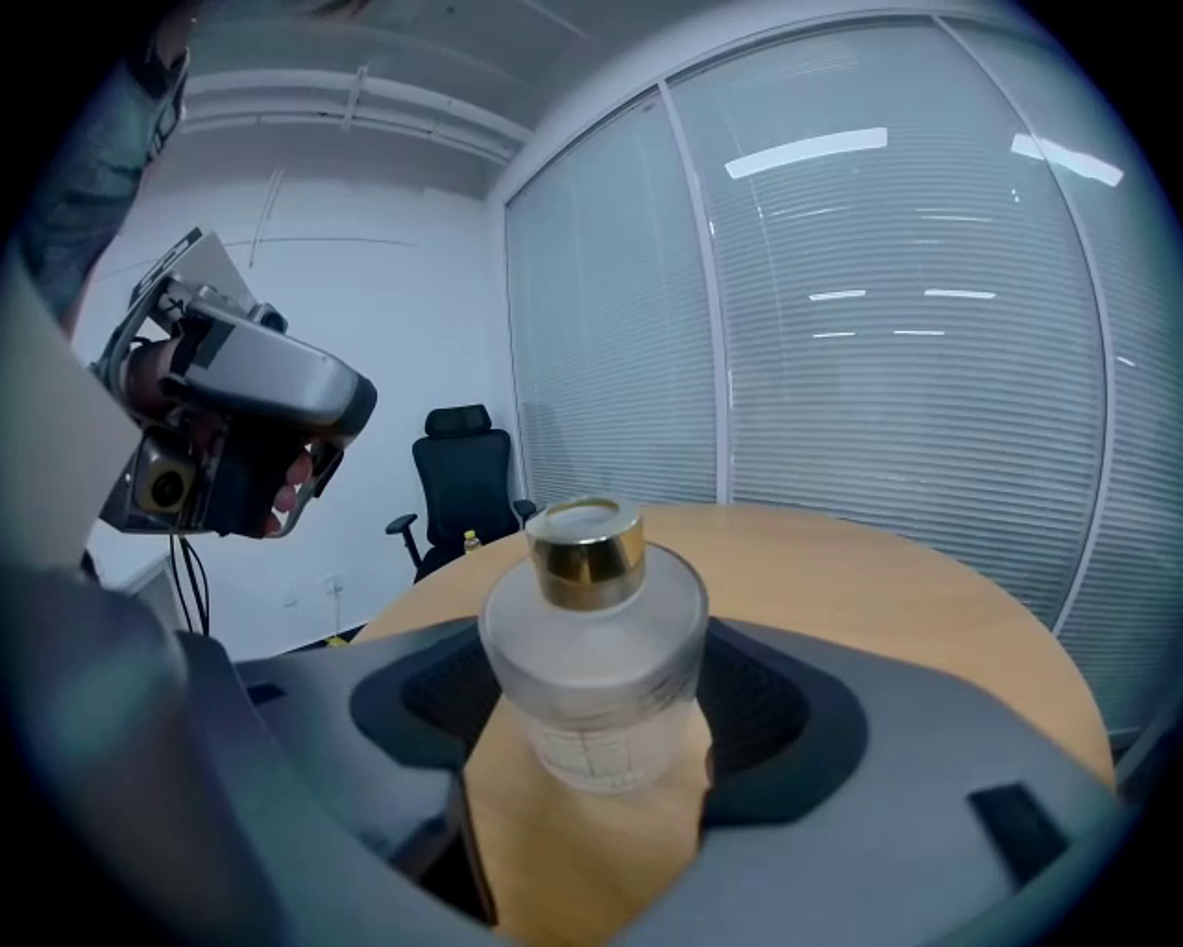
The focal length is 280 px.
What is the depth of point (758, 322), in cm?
63.6
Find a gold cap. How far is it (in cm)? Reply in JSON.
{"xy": [588, 541], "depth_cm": 6.7}
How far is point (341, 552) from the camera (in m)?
1.038
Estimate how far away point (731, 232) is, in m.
0.604
